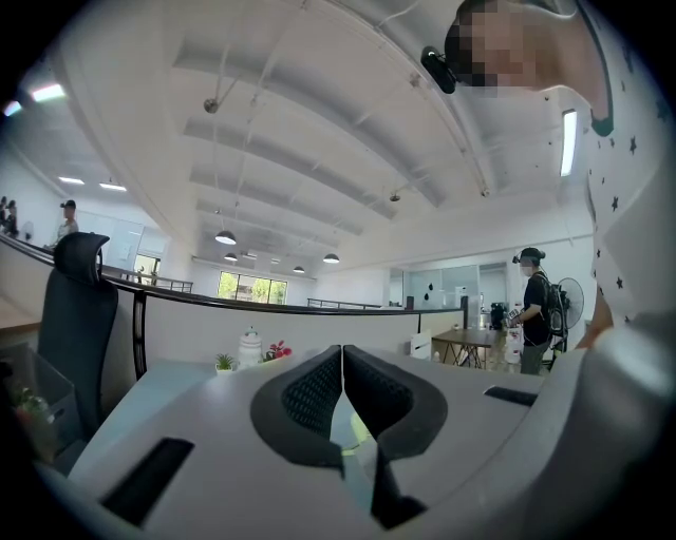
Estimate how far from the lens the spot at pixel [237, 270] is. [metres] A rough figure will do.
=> 5.1
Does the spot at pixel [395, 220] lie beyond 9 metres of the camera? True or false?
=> False.
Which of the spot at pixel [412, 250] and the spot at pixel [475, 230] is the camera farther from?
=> spot at pixel [412, 250]
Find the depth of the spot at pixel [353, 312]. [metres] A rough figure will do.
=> 0.9
